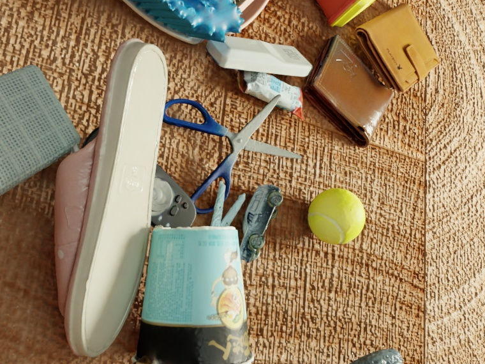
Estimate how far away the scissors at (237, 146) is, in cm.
63.7
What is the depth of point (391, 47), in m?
0.795
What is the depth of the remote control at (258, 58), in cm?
67.8
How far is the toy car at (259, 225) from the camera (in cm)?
63.3
